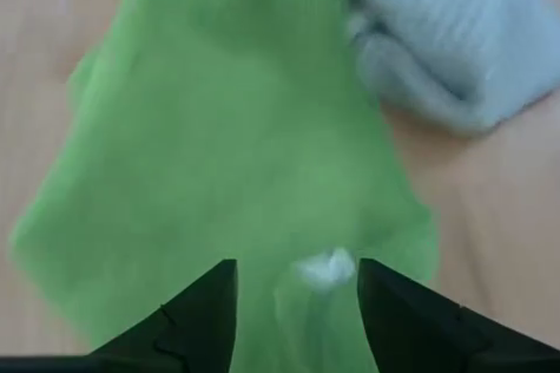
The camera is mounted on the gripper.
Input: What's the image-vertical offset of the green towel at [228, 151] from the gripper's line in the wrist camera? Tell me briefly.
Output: Around 23 millimeters up, I think.
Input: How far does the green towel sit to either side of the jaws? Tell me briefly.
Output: From here, 26 millimeters to the left.
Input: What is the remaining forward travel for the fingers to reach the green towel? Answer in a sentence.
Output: The green towel is 70 millimeters ahead.
